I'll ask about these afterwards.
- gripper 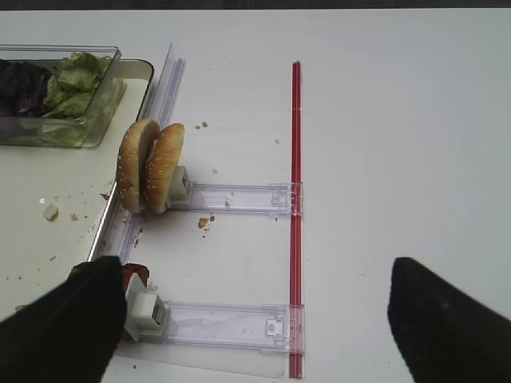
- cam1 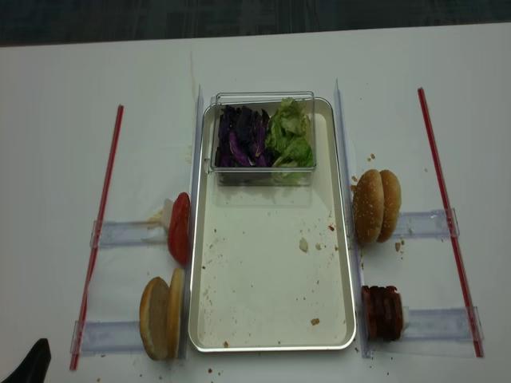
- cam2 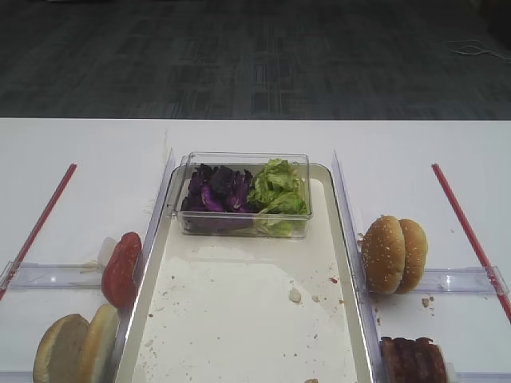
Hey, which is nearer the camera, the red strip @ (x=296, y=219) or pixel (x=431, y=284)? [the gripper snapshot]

Pixel (x=431, y=284).

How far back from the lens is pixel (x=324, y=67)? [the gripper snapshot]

I'd say 0.521 meters.

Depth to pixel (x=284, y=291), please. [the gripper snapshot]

Depth: 0.346 meters.

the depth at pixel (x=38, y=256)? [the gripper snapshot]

Maybe 0.377 meters.

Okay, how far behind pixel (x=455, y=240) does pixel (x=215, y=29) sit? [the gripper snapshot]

Roughly 0.215 meters farther from the camera.

